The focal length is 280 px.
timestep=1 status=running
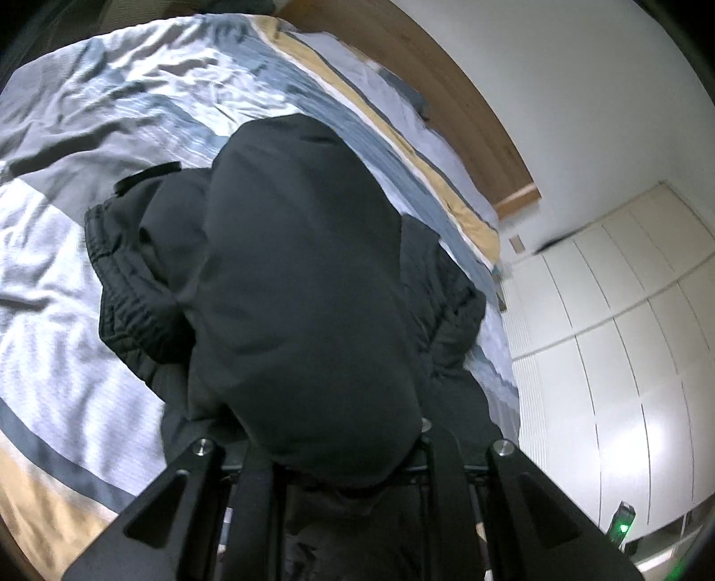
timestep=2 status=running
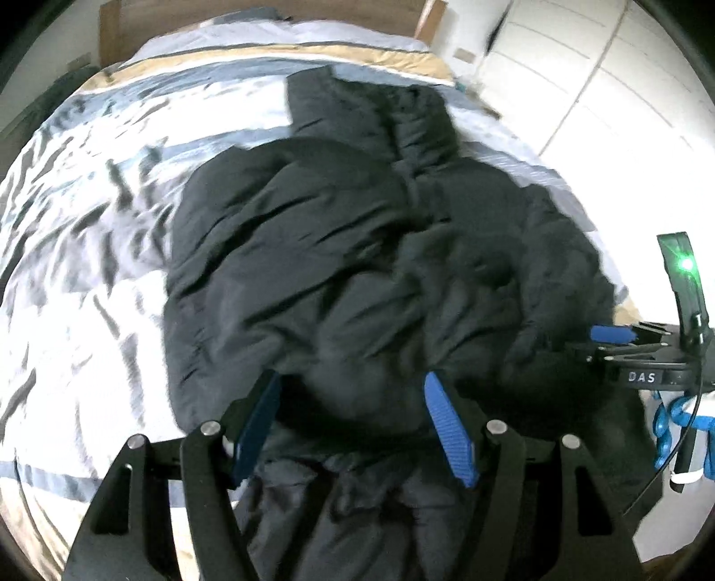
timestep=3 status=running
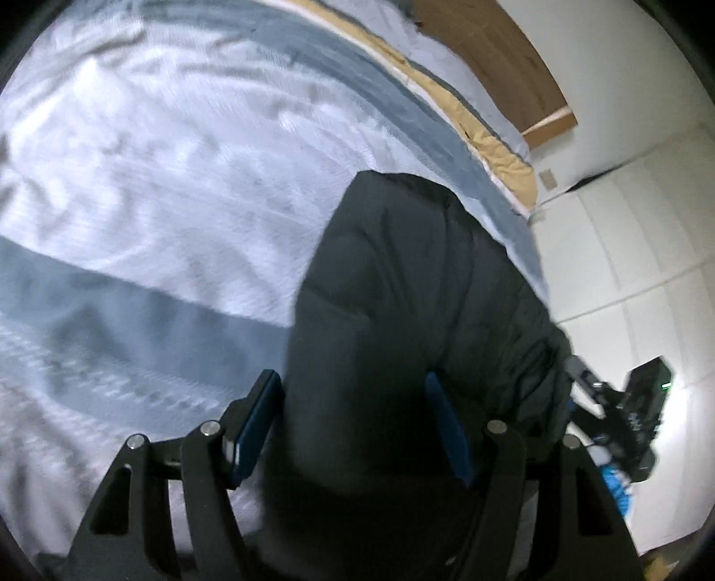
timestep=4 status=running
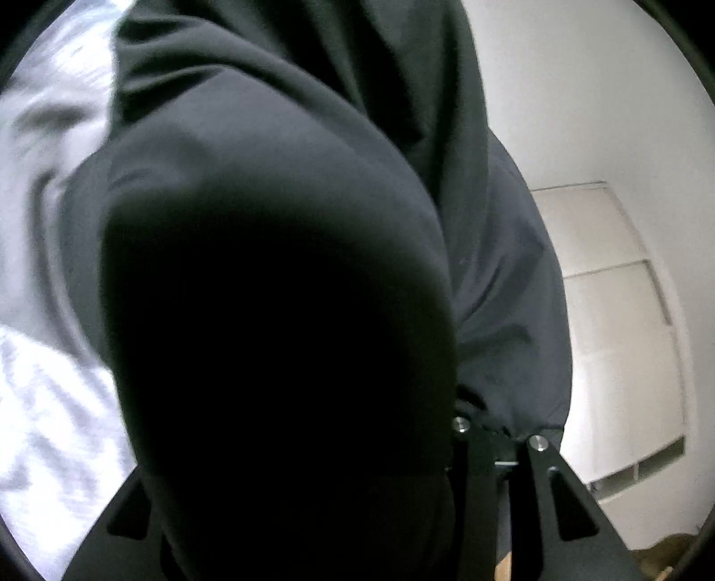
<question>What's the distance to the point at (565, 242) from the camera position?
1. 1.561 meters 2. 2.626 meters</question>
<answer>1</answer>
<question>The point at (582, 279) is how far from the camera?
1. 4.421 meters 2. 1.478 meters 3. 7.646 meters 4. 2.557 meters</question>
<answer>2</answer>
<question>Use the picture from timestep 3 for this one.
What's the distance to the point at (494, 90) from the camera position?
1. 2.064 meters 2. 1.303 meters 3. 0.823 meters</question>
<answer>3</answer>
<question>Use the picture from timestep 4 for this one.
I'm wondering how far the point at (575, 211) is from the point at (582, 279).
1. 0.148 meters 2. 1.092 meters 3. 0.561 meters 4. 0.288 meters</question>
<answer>3</answer>
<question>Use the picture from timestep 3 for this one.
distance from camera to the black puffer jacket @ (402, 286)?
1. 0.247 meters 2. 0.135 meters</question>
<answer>2</answer>
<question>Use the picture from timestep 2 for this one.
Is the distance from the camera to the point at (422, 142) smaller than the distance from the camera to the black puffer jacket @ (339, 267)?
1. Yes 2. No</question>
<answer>2</answer>
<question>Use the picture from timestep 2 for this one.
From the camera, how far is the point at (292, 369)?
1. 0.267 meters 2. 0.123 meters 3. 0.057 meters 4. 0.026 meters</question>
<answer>2</answer>
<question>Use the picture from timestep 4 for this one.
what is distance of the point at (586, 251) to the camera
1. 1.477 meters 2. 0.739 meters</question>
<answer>1</answer>
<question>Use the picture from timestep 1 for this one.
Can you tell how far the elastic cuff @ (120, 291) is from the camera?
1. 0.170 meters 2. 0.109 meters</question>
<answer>2</answer>
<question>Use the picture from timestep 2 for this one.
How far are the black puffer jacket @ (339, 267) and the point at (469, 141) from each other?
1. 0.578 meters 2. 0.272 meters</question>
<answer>1</answer>
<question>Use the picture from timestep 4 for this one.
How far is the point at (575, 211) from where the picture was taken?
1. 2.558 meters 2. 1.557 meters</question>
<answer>2</answer>
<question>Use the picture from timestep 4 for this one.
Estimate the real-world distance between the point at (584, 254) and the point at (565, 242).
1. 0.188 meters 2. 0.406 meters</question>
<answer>1</answer>
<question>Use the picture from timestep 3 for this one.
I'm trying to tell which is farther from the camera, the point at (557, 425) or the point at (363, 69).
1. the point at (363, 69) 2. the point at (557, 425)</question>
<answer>1</answer>
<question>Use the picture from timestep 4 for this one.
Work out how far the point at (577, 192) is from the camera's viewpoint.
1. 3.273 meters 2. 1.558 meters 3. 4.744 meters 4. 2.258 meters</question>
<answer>2</answer>
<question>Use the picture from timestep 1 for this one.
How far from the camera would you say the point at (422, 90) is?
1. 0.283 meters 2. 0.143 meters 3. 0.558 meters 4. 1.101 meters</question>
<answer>4</answer>
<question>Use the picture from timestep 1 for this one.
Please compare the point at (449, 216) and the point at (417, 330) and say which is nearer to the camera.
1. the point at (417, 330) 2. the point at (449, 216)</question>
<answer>1</answer>
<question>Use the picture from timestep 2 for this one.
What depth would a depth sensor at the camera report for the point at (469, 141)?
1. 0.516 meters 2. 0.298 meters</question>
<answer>1</answer>
